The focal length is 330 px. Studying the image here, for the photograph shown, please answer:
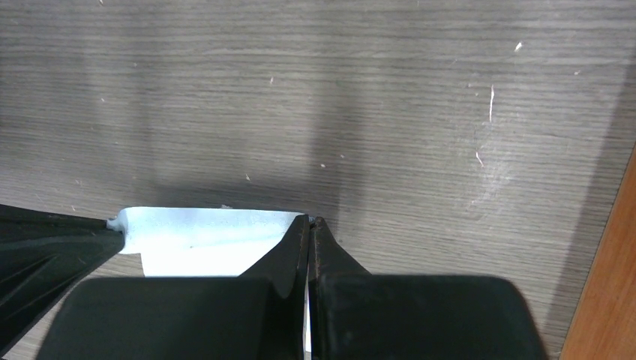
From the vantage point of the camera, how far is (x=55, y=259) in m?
0.150

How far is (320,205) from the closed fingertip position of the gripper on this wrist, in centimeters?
3.4

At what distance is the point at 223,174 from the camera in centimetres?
18.9

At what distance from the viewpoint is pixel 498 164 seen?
0.156m

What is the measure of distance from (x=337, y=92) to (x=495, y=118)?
0.075 m

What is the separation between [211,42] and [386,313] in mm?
170

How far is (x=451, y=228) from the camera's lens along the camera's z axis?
0.171 m

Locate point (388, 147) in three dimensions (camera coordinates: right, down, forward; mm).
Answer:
(38, -19, 164)

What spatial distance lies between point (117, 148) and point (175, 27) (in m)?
0.084

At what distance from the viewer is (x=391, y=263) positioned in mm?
185

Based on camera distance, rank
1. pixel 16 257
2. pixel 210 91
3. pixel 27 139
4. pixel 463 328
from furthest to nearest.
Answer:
pixel 27 139 → pixel 210 91 → pixel 16 257 → pixel 463 328

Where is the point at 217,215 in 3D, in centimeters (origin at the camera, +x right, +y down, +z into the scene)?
(-5.1, 1.7, 17.1)

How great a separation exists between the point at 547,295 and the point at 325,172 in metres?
0.135

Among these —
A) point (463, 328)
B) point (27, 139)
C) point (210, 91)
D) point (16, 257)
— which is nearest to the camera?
point (463, 328)

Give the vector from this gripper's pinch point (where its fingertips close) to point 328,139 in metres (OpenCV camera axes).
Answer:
(0.010, -0.041, 0.020)

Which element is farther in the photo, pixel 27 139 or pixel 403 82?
pixel 27 139

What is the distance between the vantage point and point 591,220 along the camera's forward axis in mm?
155

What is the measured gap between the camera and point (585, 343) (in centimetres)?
16.0

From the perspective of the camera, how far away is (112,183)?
209 mm

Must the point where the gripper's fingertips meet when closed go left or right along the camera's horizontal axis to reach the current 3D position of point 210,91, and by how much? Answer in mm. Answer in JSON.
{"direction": "left", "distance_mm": 53}

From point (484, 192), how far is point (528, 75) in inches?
2.22

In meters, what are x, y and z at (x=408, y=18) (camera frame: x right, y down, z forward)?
(0.042, -0.074, 0.144)

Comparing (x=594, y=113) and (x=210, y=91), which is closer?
(x=594, y=113)

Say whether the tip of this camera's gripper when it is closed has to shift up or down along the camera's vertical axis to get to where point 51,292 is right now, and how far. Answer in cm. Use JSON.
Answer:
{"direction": "down", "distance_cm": 3.5}

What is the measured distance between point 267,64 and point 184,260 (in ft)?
0.409

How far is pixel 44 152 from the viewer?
21.3 cm

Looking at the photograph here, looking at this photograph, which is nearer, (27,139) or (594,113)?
(594,113)
